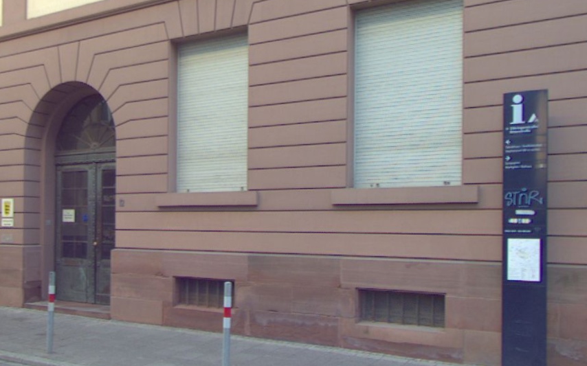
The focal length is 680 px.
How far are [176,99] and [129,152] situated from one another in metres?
1.08

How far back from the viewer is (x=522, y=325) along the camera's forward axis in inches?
296

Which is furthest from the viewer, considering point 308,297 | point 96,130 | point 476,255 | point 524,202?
point 96,130

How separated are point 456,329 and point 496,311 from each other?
45 cm

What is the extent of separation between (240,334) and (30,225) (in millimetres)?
4583

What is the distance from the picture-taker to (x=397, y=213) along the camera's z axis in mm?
8421

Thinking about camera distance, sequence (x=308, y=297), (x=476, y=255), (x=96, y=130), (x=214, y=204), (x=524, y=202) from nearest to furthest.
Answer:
(x=524, y=202) → (x=476, y=255) → (x=308, y=297) → (x=214, y=204) → (x=96, y=130)

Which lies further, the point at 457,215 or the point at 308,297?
the point at 308,297

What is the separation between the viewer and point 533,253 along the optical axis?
7.54 meters

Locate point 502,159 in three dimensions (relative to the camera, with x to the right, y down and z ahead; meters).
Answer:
(2.16, -0.22, 7.99)

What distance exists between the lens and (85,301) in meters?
11.1

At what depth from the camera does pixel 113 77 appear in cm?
1038

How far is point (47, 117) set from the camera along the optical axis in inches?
451

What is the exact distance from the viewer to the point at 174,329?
916 centimetres

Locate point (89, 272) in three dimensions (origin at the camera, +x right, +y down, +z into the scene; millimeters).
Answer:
(-3479, 1468, 11266)

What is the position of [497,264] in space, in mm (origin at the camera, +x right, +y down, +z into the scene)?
(2104, 853, 7880)

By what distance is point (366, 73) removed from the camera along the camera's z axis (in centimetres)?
892

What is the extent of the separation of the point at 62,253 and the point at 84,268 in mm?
657

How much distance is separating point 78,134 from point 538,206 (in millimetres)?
8354

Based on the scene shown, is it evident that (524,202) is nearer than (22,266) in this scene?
Yes

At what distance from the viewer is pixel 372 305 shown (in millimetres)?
8635

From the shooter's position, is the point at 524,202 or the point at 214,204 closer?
the point at 524,202

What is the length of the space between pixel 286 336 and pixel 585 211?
3.55 meters
